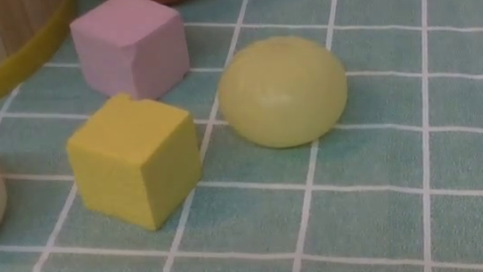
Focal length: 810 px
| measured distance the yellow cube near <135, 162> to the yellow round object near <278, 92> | 0.067 m |
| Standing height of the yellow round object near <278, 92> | 0.038 m |
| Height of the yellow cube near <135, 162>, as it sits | 0.035 m |
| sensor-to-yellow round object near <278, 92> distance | 0.325 m |
